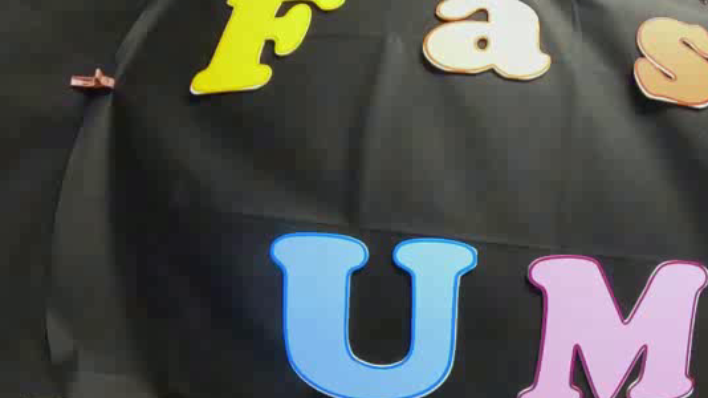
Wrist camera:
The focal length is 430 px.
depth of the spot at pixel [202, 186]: 728 mm
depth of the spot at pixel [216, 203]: 715 mm
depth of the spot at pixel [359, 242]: 658 mm
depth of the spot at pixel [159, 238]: 737 mm
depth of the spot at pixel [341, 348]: 640 mm
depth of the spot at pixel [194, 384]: 701 mm
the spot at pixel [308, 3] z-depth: 778 mm
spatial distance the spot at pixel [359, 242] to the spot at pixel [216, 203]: 264 mm
